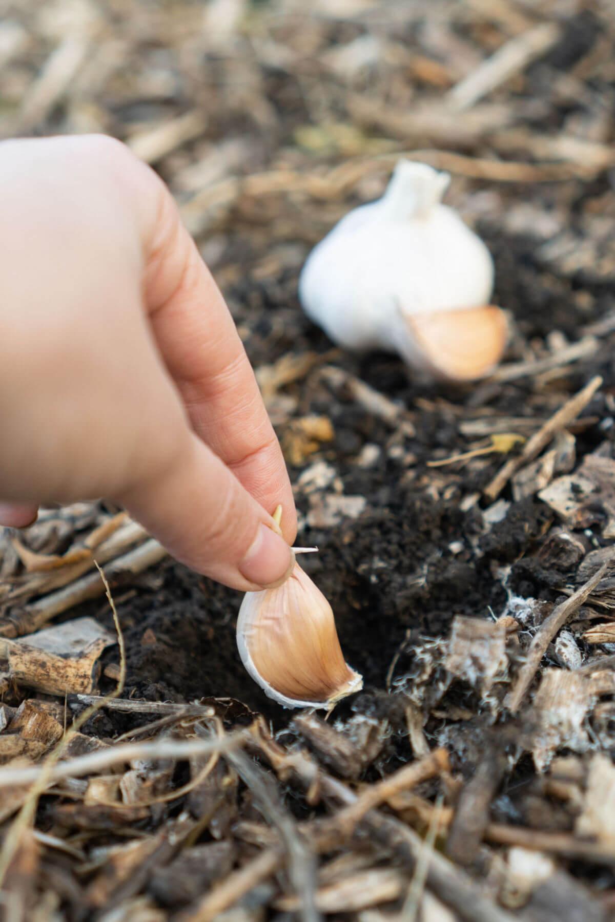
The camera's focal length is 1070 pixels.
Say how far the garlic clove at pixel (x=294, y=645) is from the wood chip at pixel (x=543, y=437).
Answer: Approx. 102 mm
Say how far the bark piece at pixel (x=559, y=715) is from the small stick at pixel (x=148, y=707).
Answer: Approx. 86 mm
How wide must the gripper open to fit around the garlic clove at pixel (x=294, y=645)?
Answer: Approx. 22 mm
